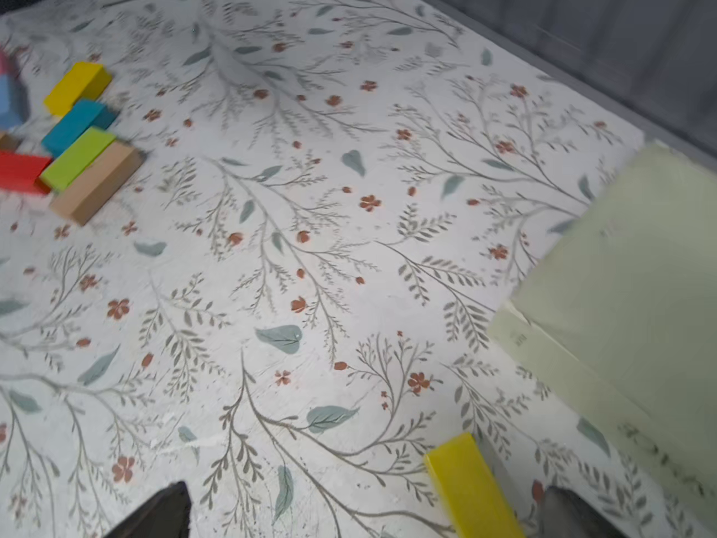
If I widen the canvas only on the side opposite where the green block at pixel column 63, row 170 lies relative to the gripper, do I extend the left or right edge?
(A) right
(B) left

A

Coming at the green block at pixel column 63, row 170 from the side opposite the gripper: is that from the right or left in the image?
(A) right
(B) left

B

